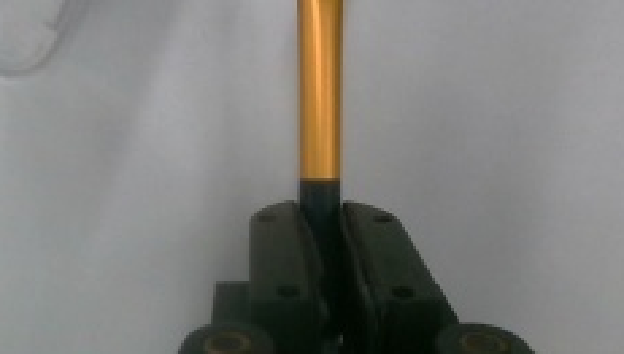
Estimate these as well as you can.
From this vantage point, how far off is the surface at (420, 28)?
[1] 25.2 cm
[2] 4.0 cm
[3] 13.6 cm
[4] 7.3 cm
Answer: [3] 13.6 cm
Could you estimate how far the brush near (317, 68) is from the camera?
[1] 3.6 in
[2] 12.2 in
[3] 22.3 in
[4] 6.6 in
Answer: [1] 3.6 in
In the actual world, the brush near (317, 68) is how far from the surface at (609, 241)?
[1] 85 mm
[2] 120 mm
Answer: [1] 85 mm
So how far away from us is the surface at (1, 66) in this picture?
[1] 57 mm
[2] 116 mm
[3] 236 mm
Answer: [2] 116 mm
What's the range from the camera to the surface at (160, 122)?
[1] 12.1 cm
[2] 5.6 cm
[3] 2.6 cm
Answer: [1] 12.1 cm
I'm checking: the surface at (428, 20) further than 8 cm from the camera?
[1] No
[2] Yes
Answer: [2] Yes
